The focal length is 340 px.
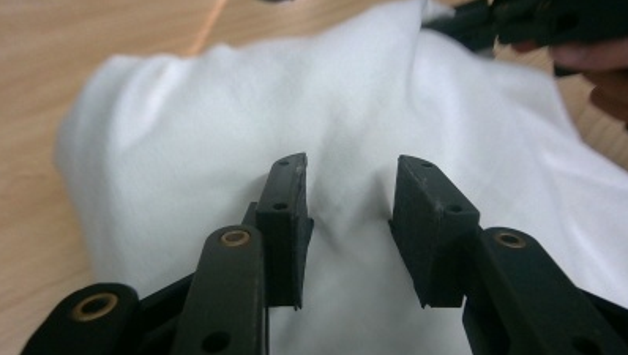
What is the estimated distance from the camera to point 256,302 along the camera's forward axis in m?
0.056

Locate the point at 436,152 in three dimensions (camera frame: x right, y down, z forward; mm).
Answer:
(47, -10, 132)

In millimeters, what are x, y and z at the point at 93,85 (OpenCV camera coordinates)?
(-86, -36, 134)

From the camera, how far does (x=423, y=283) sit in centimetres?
8.3

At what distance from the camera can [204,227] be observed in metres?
0.113

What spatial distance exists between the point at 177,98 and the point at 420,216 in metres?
0.098

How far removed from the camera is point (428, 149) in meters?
0.131

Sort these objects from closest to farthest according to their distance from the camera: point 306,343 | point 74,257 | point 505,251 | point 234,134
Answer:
point 505,251 → point 306,343 → point 234,134 → point 74,257

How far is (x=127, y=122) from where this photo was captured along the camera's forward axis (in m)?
0.120

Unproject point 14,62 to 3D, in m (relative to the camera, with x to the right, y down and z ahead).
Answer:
(-0.202, -0.078, 0.233)

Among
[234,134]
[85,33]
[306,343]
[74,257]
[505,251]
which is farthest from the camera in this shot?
[85,33]

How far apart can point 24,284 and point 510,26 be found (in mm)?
262

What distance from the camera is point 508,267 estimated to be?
0.061 meters

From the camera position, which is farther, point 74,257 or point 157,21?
point 157,21

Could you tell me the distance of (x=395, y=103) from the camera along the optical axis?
5.34 inches

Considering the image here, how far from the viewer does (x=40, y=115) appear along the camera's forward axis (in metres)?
0.210

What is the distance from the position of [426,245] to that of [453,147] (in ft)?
0.221

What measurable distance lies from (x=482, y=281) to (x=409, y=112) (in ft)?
0.271

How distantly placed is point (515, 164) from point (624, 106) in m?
0.116

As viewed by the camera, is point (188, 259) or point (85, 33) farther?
point (85, 33)

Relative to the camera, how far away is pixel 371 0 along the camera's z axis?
1.127 feet

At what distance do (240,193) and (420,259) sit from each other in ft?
0.211

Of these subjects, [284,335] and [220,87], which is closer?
[284,335]
